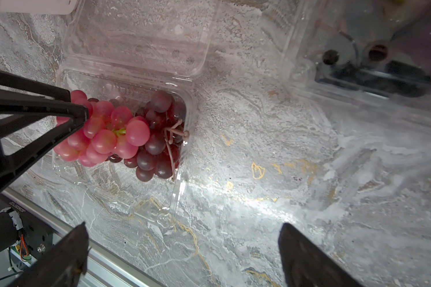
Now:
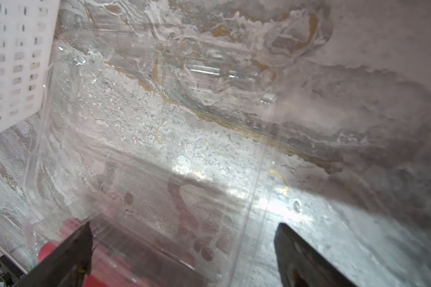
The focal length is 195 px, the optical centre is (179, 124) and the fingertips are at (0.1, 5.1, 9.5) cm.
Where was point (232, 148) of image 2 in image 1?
[210, 10]
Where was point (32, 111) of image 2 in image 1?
[68, 9]
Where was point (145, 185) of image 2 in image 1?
[150, 56]
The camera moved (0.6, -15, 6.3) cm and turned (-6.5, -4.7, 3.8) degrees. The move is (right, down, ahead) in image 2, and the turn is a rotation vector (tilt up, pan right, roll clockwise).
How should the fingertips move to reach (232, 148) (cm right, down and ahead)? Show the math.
Match in image 1: (210, 10)
Lens distortion: small, but non-square pixels can throw off triangulation
Estimated depth ≈ 12.3 cm
Right of the camera = (x - centre x) × depth / focal length = (232 - 179) × 12.3 / 195 = 3.3 cm
Down from the camera = (y - centre y) × depth / focal length = (148 - 124) × 12.3 / 195 = 1.5 cm
From the fingertips = (right, down, depth) - fingertips = (3.3, 1.5, 12.3) - (0.1, 5.1, 9.5) = (3.2, -3.6, 2.8) cm
Would closing now pinch that exact spot? no
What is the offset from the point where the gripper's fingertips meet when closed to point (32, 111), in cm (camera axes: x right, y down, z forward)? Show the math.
Match in image 1: (68, 9)
Lens distortion: small, but non-square pixels can throw off triangulation
Estimated depth ≈ 18.9 cm
Right of the camera ≈ -14.4 cm
Down from the camera ≈ -1.2 cm
From the fingertips = (right, down, depth) - fingertips = (-14.4, -1.2, 18.9) - (0.1, 5.1, 9.5) = (-14.5, -6.3, 9.4) cm
Would closing now pinch that exact spot? no
